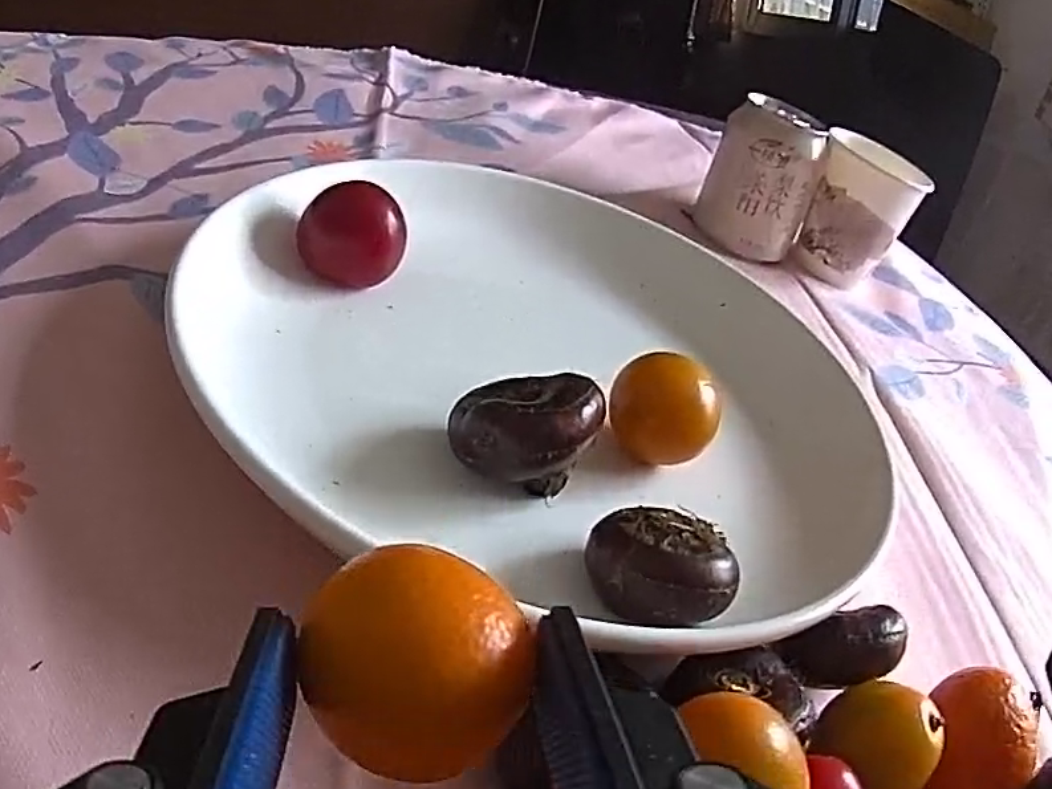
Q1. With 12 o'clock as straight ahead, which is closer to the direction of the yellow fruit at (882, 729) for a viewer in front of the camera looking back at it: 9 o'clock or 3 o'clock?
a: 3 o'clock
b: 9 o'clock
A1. b

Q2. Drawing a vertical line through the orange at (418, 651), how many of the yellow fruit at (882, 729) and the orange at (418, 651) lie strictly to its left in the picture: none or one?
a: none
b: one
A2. a

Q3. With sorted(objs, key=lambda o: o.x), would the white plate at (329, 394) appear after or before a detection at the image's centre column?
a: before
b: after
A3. a

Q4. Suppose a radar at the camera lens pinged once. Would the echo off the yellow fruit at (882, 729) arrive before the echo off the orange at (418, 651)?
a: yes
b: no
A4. b

